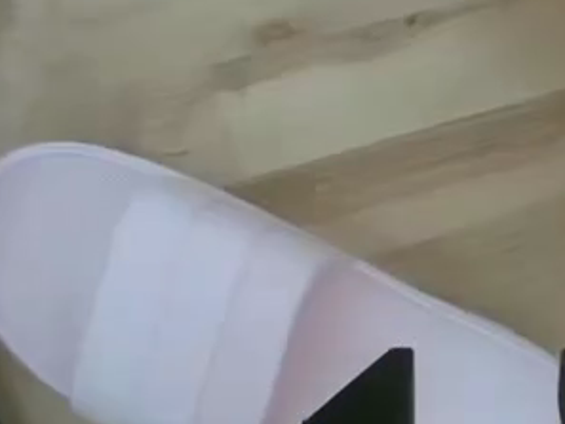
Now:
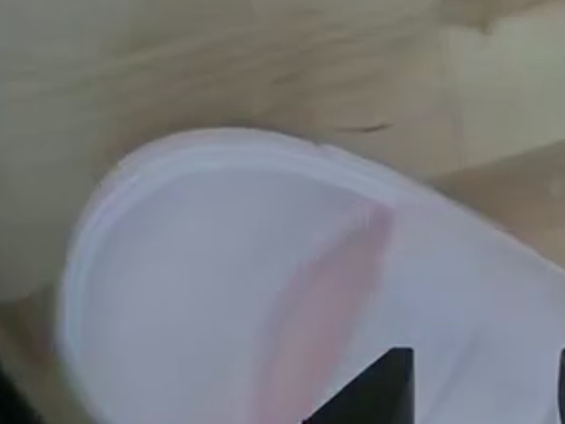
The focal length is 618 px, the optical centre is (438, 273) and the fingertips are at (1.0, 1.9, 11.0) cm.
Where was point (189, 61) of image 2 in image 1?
[66, 115]
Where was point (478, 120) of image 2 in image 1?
[249, 146]
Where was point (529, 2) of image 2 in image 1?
[267, 75]
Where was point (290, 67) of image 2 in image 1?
[124, 119]
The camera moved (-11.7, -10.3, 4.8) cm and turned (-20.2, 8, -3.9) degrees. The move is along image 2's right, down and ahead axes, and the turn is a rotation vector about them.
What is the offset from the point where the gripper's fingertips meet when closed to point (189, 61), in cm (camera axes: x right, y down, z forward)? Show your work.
Match in image 1: (66, 115)
Lens distortion: small
Without the rotation = (66, 115) rotated by (20.2, -8, 3.9) degrees = (-133, -230)
Parallax in x = -133 - 189 = -322 px
Pixels from centre = -133 - 438 = -571 px
Depth = (focal length * move right - pixels from centre * move ahead) / parallax = (618 * (-11.7) - (-571) * 4.8) / (-322) = (-7230.6 - (-2740.8)) / (-322) = -4489.8 / (-322) = 13.9 cm
Right of the camera = (x - centre x) * depth / focal length = (189 - 438) * 13.9 / 618 = -5.6 cm
Down from the camera = (y - centre y) * depth / focal length = (61 - 273) * 13.9 / 618 = -4.8 cm
Offset = (right, down, depth) - fingertips = (-5.6, -4.8, 13.9) - (1.0, 1.9, 11.0) = (-6.6, -6.7, 2.9) cm
Is that point where the fingertips would close? no
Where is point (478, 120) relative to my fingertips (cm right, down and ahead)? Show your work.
Match in image 1: (249, 146)
Lens distortion: small
Without the rotation = (249, 146) rotated by (20.2, -8, 3.9) degrees = (128, -148)
Parallax in x = 128 - 478 = -350 px
Pixels from centre = 128 - 438 = -310 px
Depth = (focal length * move right - pixels from centre * move ahead) / parallax = (618 * (-11.7) - (-310) * 4.8) / (-350) = (-7230.6 - (-1488)) / (-350) = -5742.6 / (-350) = 16.4 cm
Right of the camera = (x - centre x) * depth / focal length = (478 - 438) * 16.4 / 618 = 1.1 cm
Down from the camera = (y - centre y) * depth / focal length = (120 - 273) * 16.4 / 618 = -4.1 cm
Offset = (right, down, depth) - fingertips = (1.1, -4.1, 16.4) - (1.0, 1.9, 11.0) = (0.1, -6.0, 5.4) cm
Is that point where the fingertips would close? no
